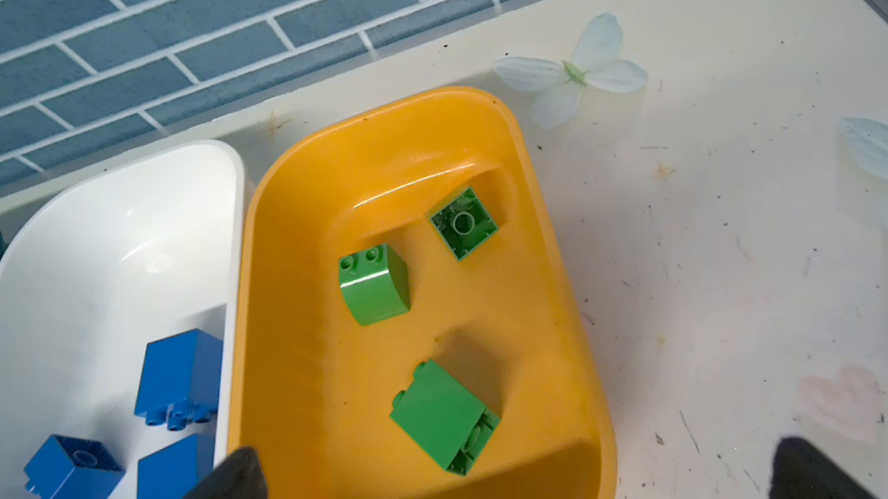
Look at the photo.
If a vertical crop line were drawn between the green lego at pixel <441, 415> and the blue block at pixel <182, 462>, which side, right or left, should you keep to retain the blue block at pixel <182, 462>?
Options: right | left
left
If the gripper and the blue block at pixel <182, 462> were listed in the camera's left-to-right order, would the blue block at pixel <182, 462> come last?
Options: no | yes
no
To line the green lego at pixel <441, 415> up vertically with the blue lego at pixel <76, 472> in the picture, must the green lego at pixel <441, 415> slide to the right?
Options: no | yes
no
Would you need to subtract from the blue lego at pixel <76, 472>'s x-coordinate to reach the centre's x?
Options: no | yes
no
